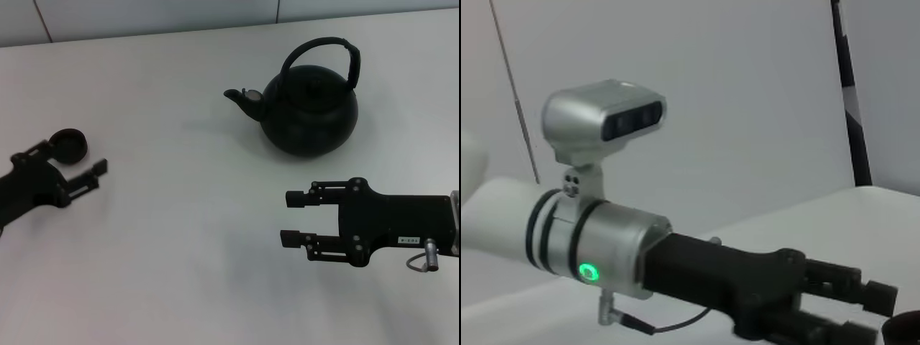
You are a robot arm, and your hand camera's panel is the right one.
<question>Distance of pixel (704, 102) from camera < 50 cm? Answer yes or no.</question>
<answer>no</answer>
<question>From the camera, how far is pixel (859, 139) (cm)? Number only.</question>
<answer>97.4</answer>
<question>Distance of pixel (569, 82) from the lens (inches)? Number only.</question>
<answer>31.9</answer>
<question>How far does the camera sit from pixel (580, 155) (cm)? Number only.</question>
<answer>47.2</answer>
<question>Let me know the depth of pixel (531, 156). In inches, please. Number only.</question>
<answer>32.0</answer>
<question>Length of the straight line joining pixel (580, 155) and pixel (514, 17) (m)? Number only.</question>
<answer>0.357</answer>
